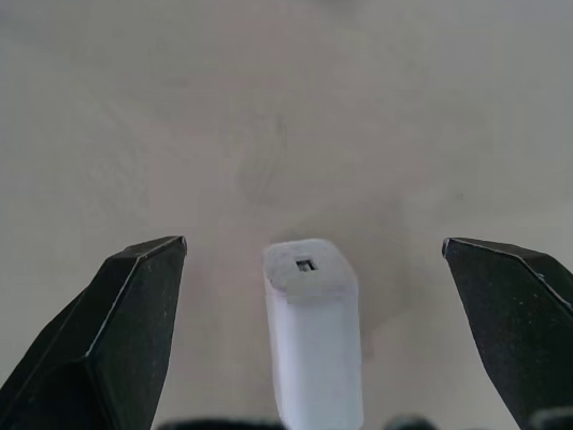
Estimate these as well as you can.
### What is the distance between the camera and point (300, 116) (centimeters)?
Close to 12.7 centimeters.

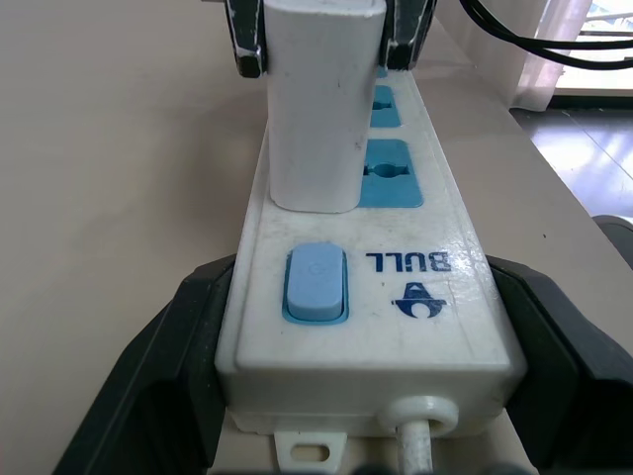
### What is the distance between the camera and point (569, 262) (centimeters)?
Close to 12.8 centimeters.

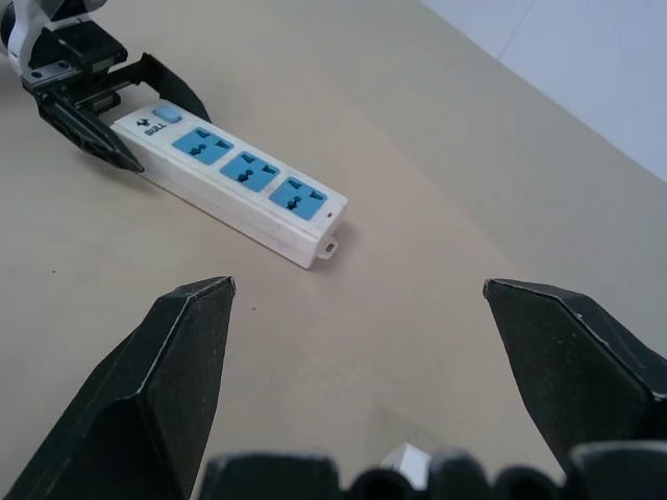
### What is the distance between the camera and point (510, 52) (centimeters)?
Close to 59.5 centimeters.

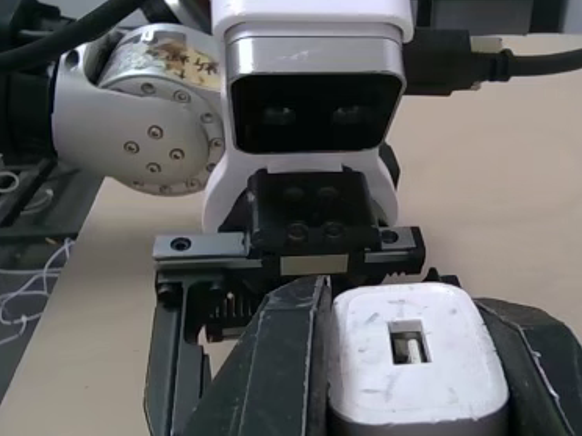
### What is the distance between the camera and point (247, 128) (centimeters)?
Close to 16.7 centimeters.

